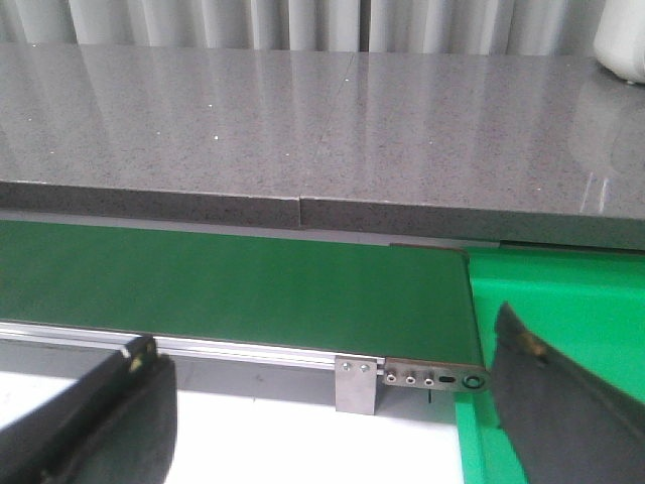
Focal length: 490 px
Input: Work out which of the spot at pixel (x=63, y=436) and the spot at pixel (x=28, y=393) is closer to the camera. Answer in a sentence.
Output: Of the spot at pixel (x=63, y=436) and the spot at pixel (x=28, y=393), the shallower in depth is the spot at pixel (x=63, y=436).
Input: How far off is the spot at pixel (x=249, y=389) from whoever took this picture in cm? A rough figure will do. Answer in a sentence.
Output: The distance from the camera to the spot at pixel (x=249, y=389) is 45 cm.
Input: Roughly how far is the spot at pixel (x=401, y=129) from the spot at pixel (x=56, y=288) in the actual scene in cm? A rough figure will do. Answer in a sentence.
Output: The segment joining the spot at pixel (x=401, y=129) and the spot at pixel (x=56, y=288) has a length of 48 cm.
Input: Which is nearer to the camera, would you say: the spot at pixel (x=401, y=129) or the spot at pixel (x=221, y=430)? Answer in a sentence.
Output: Of the spot at pixel (x=221, y=430) and the spot at pixel (x=401, y=129), the one nearer the lens is the spot at pixel (x=221, y=430).
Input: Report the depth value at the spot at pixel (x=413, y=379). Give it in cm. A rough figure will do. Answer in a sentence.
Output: From the lens, the spot at pixel (x=413, y=379) is about 39 cm away.
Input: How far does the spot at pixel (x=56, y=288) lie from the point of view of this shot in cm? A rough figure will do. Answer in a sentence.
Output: The photo places the spot at pixel (x=56, y=288) at a depth of 47 cm.
